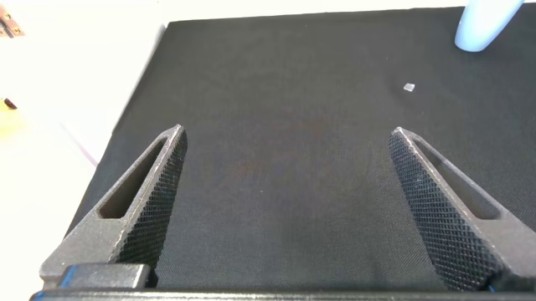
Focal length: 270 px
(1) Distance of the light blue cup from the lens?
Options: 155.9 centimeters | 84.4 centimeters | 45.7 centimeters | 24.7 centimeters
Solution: 45.7 centimeters
